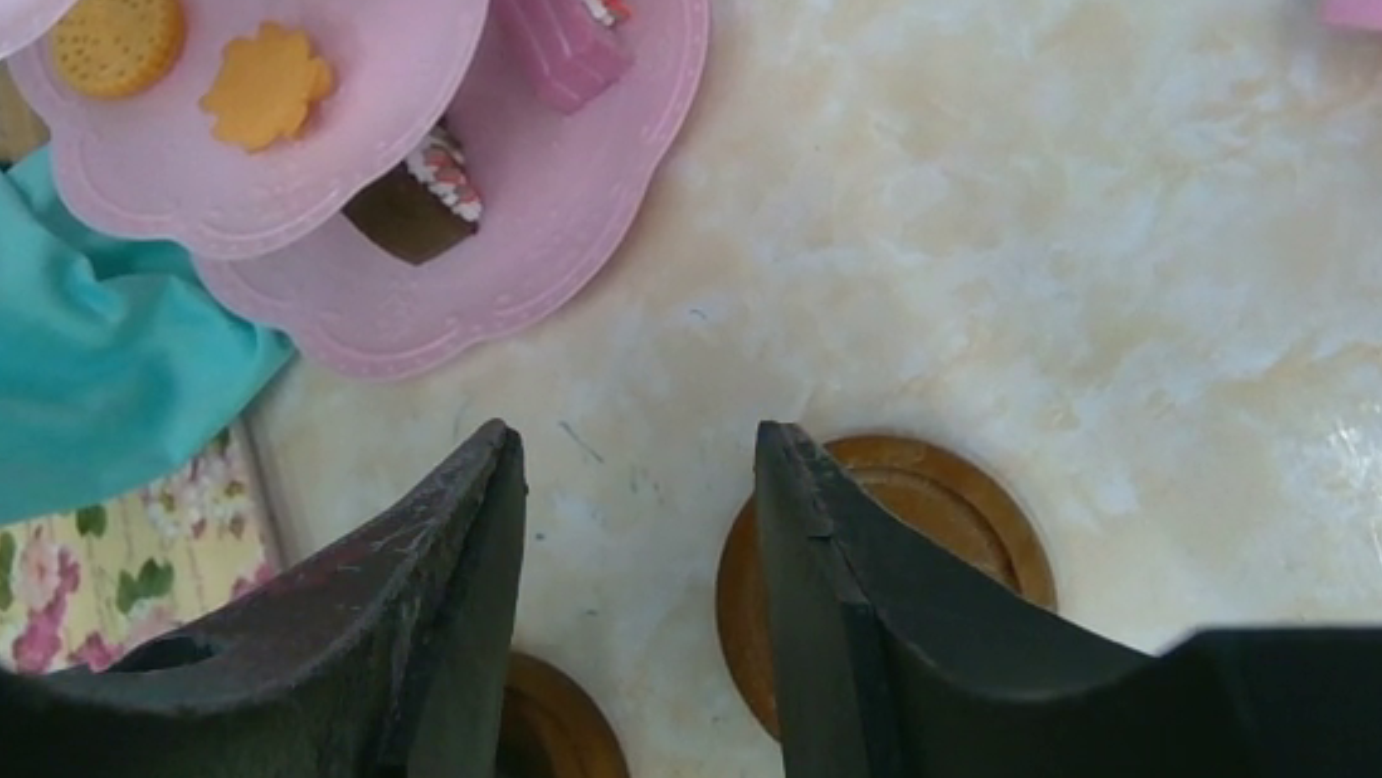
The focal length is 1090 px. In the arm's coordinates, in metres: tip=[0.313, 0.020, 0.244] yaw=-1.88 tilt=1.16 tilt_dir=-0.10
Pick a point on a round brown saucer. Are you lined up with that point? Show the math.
Round brown saucer: pixel (935, 489)
Spot straight below the gripper: (955, 509)
Offset right in the image ≈ -0.004 m
Offset up in the image ≈ 0.005 m
Image right, in the arm's axes = (cos(yaw), sin(yaw)) = (cos(-1.88), sin(-1.88)) = (-0.304, -0.953)
Image up, in the arm's axes = (-sin(yaw), cos(yaw)) = (0.953, -0.304)
Move = offset right · image right + offset up · image up = -0.004 · (-0.304, -0.953) + 0.005 · (0.953, -0.304) = (0.006, 0.002) m
Target = tip + move = (0.313, 0.020) + (0.006, 0.002) = (0.319, 0.022) m
Length of the move = √(0.006² + 0.002²) = 0.006 m
Lined up (within 0.02 m)? 0.006 < 0.02, so yes
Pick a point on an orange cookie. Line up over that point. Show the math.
Orange cookie: pixel (275, 81)
Spot straight below the gripper: (955, 509)
Offset right in the image ≈ -0.181 m
Offset up in the image ≈ 0.130 m
Image right, in the arm's axes = (cos(yaw), sin(yaw)) = (cos(-1.88), sin(-1.88)) = (-0.304, -0.953)
Image up, in the arm's axes = (-sin(yaw), cos(yaw)) = (0.953, -0.304)
Move = offset right · image right + offset up · image up = -0.181 · (-0.304, -0.953) + 0.130 · (0.953, -0.304) = (0.179, 0.133) m
Target = tip + move = (0.313, 0.020) + (0.179, 0.133) = (0.492, 0.153) m
Length of the move = √(0.179² + 0.133²) = 0.223 m
Lined up before the move (within 0.02 m)? 0.223 ≥ 0.02, so no
